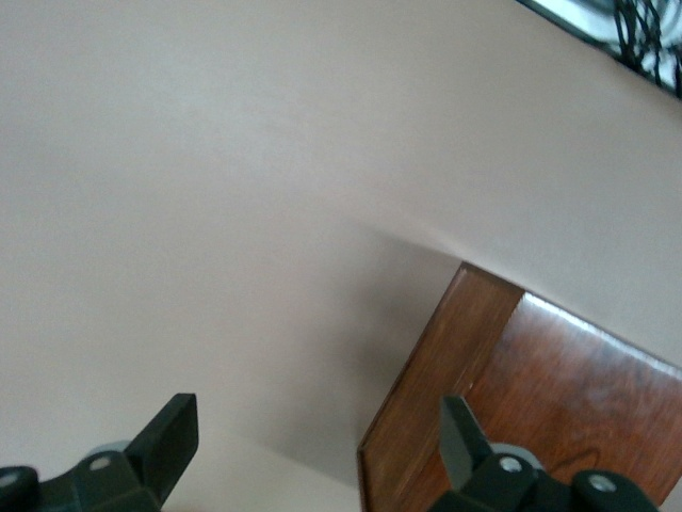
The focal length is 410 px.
Give the 3D distance separating point 650,84 and the box at pixel 553,394. Use cm. Just the number. 48.5
Estimate how far from the lens the box at pixel 553,394 is. Use cm. Just the number. 42.9
What depth would a depth sensor at the camera report for point 658,378, in cm? Just the number. 42.9
Give me the depth of point 650,84. Use cm. Just the number. 59.5
What is the distance between the camera and point 338,333, in cm? Just the number. 63.2
What's the camera depth reading for point 247,76, in cm? Just the number. 58.1
